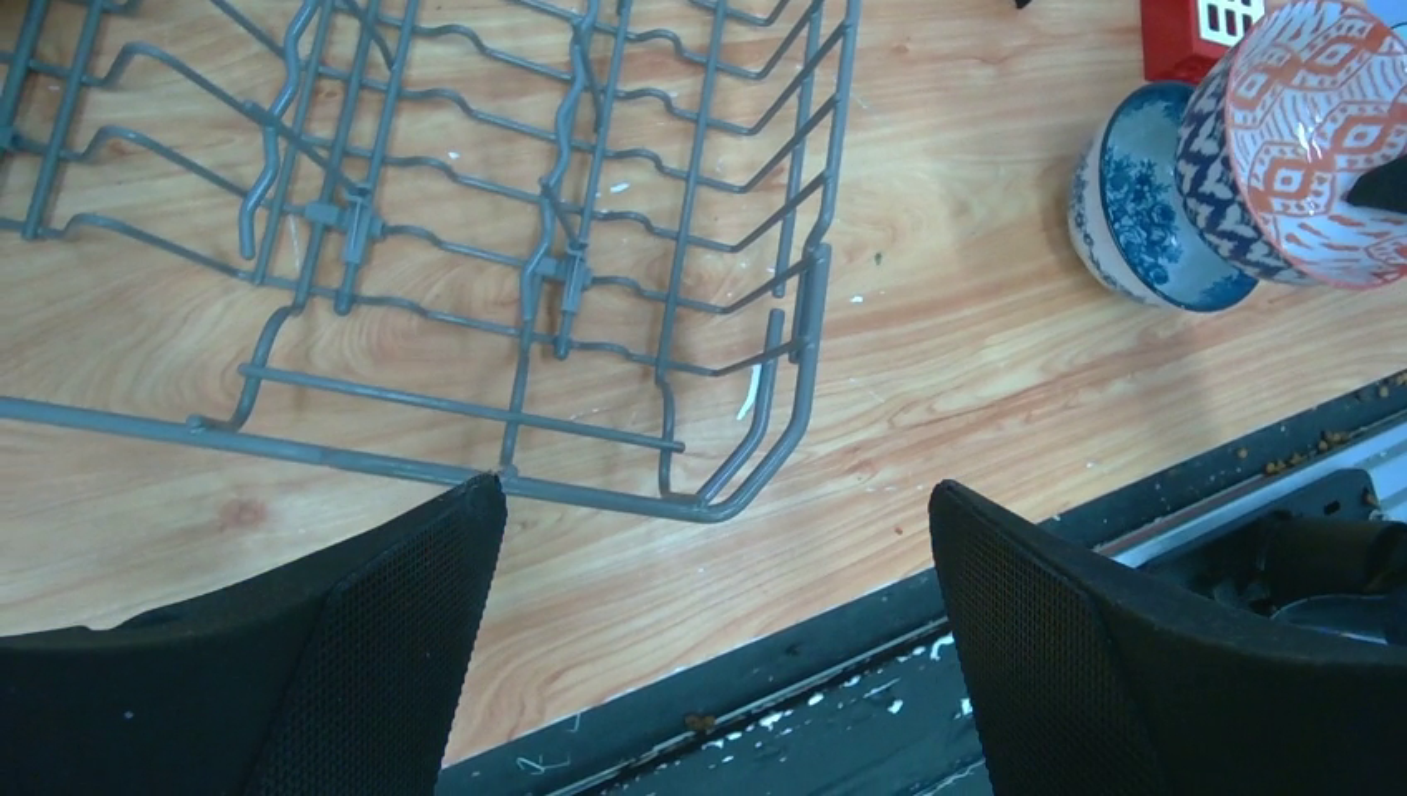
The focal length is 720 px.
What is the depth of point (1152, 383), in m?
0.41
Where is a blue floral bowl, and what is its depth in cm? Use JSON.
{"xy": [1140, 247], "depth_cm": 35.0}
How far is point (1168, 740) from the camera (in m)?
0.07
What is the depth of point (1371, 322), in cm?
48.1
